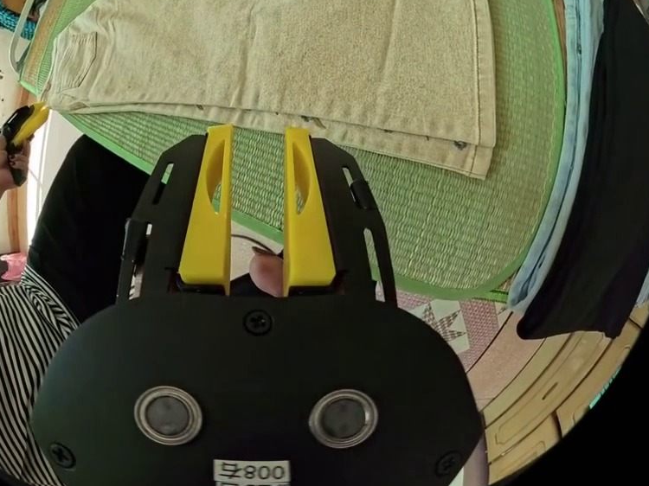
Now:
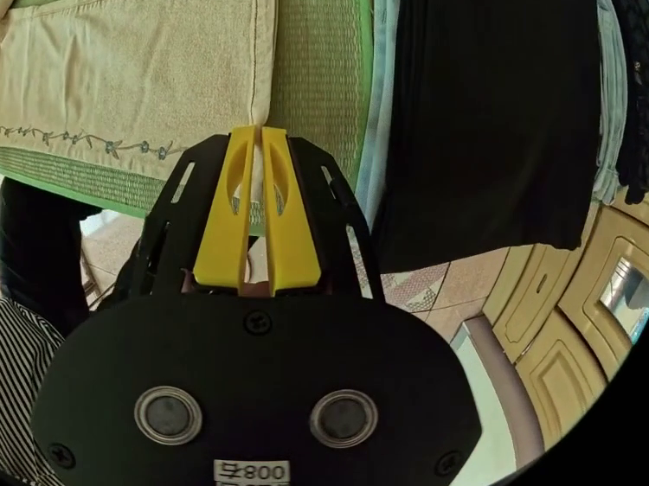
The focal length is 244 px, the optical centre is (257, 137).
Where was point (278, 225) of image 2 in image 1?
moved
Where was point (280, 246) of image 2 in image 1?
moved
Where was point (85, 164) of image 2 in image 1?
hidden
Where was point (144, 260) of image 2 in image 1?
on the gripper
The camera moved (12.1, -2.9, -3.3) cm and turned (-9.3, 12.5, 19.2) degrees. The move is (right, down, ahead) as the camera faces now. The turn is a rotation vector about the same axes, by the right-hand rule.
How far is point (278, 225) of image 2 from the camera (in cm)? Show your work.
In image 1: it moved, so can't triangulate
Depth by eye ≈ 7.3 cm
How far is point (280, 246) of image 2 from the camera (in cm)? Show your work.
In image 1: it moved, so can't triangulate
Depth by eye ≈ 6.7 cm
